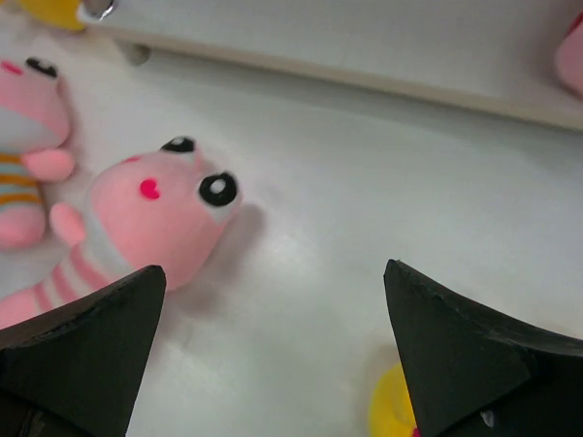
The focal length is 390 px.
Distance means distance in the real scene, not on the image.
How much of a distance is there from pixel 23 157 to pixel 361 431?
35.1 centimetres

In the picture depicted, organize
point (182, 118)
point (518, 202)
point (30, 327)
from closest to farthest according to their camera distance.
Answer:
point (30, 327)
point (518, 202)
point (182, 118)

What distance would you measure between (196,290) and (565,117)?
0.30m

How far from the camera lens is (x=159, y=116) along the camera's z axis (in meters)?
0.36

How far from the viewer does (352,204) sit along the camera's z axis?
0.32 m

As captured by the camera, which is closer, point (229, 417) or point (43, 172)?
point (229, 417)

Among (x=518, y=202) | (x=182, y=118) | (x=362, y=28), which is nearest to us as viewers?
(x=362, y=28)

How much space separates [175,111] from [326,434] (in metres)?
0.30

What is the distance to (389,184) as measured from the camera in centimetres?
32.3

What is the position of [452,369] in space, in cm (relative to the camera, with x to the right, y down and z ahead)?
(3.7, 3.5, 8.8)

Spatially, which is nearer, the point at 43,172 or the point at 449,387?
the point at 449,387

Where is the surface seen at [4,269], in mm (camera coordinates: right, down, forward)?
(-259, 46, 338)

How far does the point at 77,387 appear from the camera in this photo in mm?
86

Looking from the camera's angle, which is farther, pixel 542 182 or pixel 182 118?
pixel 182 118

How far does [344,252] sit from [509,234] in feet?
0.43

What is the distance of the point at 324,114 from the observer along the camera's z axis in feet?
1.13

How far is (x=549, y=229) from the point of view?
0.30 meters

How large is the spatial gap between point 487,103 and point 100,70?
35.4 centimetres

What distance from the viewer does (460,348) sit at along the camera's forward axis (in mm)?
85

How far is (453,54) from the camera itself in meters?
0.27

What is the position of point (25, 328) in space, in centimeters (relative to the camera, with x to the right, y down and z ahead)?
(-5.9, 2.5, 8.3)

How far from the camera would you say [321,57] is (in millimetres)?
282

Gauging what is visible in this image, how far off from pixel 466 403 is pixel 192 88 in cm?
35.2
